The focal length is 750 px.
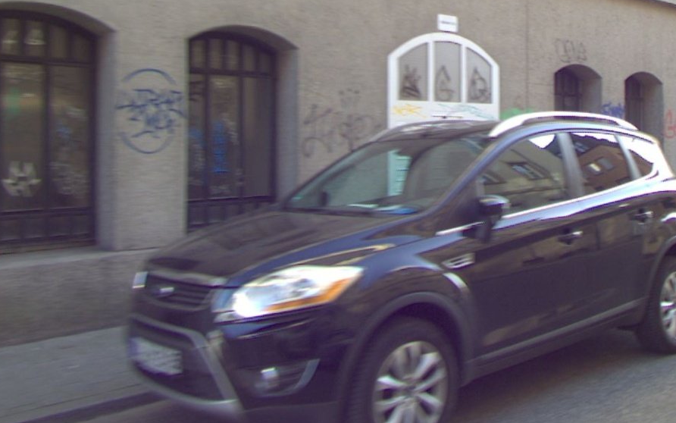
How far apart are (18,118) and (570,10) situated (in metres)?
6.75

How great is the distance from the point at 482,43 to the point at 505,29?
1.53 feet

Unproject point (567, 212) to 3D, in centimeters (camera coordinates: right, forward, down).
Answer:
(139, 446, 1)

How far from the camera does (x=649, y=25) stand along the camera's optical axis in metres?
10.7

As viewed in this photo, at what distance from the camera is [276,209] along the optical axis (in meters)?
4.77

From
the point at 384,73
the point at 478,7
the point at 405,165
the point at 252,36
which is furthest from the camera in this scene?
the point at 478,7

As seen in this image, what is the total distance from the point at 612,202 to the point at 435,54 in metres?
3.60

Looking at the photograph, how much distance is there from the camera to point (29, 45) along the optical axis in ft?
19.5

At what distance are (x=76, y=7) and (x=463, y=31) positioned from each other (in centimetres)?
422

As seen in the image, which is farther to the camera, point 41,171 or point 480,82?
point 480,82

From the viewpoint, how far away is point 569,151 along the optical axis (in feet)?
15.3

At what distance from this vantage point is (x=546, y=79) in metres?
9.24

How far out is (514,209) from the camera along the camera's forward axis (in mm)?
4170

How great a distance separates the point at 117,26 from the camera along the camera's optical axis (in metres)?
5.93

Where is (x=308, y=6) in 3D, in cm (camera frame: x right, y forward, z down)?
(-27, 698, -185)

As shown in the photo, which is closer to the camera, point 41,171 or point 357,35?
point 41,171

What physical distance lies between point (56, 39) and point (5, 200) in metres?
1.24

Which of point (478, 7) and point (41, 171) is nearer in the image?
point (41, 171)

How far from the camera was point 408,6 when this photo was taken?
305 inches

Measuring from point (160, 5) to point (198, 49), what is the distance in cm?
70

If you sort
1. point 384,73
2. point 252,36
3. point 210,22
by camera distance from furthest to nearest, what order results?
point 384,73, point 252,36, point 210,22

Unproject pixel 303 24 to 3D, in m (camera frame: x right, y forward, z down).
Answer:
(-0.31, 6.98, -1.68)

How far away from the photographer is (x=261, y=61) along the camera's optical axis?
7.40 m
